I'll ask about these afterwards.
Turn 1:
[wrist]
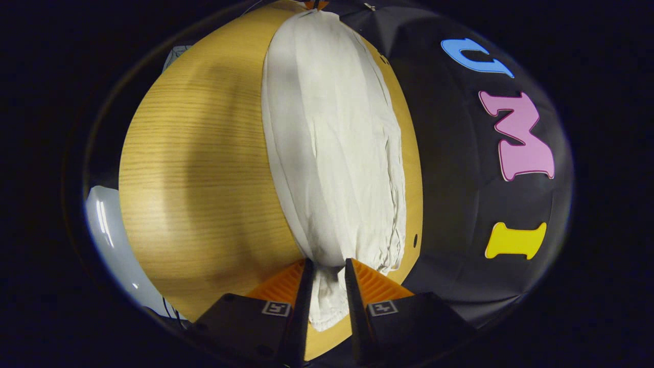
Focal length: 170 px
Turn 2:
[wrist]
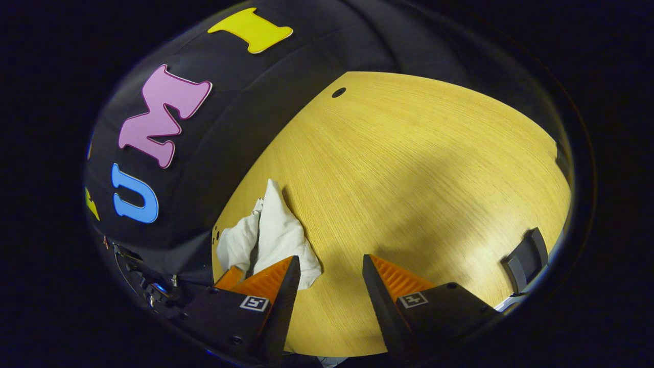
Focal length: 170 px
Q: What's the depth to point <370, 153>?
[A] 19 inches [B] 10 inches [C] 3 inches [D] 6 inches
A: [B] 10 inches
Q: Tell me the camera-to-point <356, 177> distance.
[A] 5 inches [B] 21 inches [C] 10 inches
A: [C] 10 inches
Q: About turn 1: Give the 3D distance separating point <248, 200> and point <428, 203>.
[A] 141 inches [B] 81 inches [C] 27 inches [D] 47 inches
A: [C] 27 inches
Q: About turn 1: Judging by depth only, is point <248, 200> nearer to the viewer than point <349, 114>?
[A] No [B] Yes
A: [B] Yes
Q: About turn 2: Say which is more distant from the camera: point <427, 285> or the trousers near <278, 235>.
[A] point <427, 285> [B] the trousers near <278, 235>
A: [B] the trousers near <278, 235>
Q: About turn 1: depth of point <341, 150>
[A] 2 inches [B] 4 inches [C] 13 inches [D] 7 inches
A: [D] 7 inches
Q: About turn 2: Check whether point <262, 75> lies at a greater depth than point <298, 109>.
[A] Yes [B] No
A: [B] No
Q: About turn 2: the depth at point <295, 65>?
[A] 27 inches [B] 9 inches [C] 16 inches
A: [C] 16 inches
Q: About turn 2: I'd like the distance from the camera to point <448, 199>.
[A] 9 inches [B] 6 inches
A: [B] 6 inches
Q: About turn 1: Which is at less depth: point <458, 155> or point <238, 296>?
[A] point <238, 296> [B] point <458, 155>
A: [A] point <238, 296>
